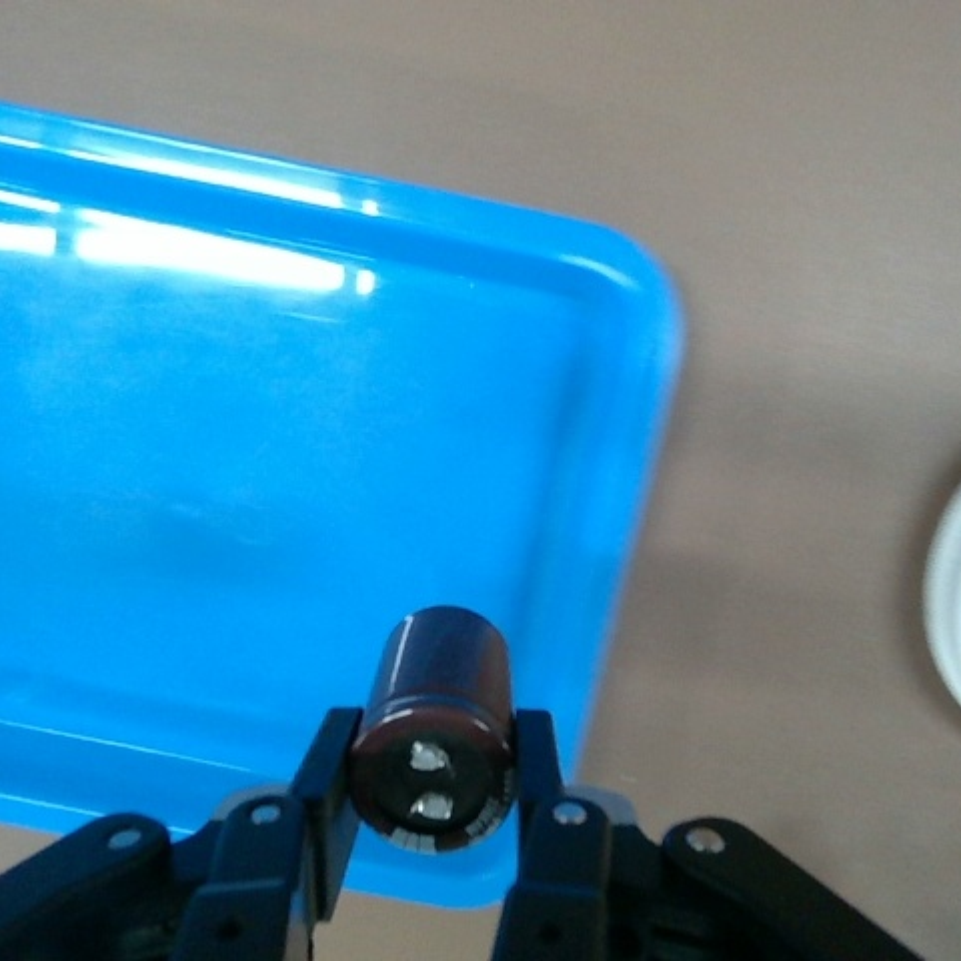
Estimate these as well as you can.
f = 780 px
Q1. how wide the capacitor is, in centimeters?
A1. 2.8 cm

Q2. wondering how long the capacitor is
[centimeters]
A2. 5.3 cm

